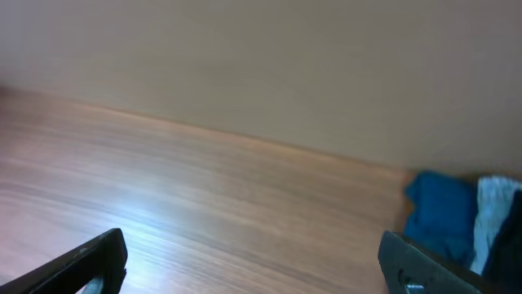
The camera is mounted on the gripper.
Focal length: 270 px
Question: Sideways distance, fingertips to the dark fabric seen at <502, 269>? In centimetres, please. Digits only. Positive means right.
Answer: +29.7

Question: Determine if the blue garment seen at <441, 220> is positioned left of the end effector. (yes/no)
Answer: No

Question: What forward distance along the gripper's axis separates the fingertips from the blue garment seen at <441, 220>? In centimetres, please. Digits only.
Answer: 23.5

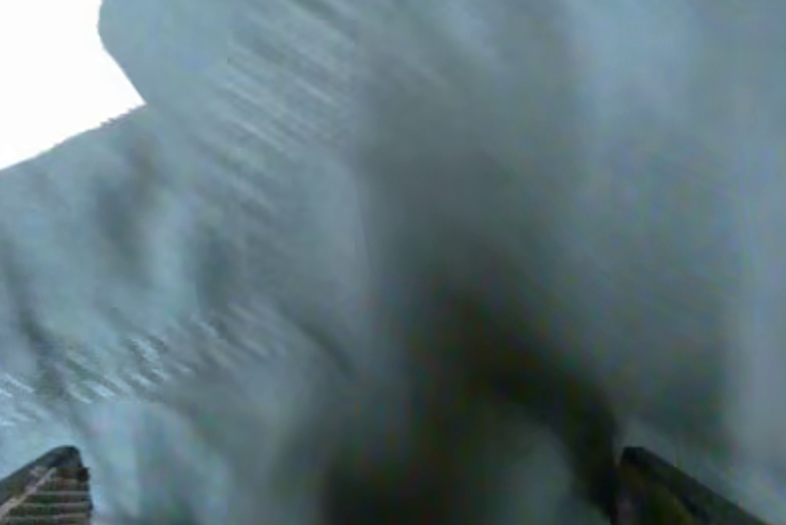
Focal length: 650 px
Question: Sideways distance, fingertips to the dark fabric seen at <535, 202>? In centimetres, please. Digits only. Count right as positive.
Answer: +3.2

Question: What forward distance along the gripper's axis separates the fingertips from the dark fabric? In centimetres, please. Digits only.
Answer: 3.5

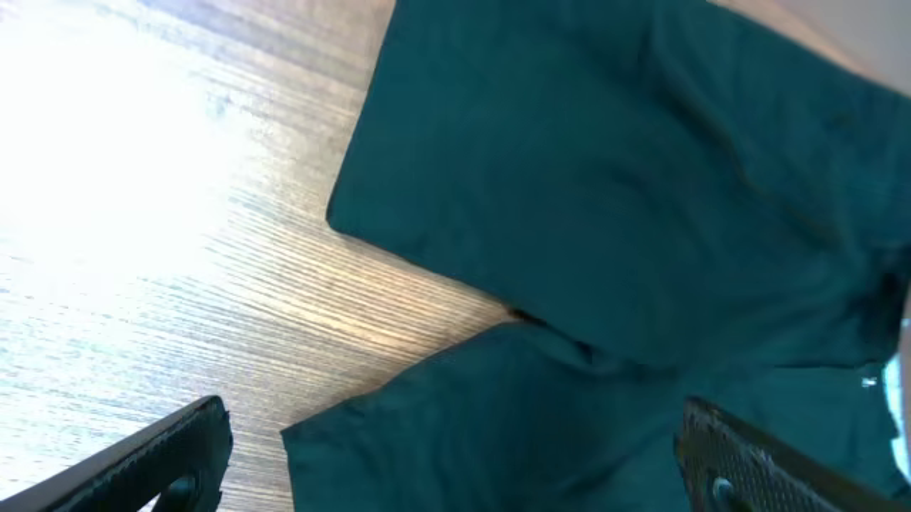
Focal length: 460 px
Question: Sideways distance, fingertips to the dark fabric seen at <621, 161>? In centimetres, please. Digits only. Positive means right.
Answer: +11.7

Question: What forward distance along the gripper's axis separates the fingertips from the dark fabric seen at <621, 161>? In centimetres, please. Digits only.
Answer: 25.4

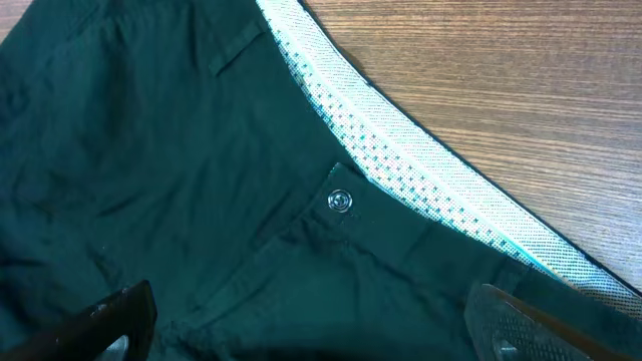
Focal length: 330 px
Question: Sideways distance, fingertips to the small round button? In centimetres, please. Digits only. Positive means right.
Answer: +1.4

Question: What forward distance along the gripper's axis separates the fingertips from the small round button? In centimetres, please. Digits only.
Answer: 12.2

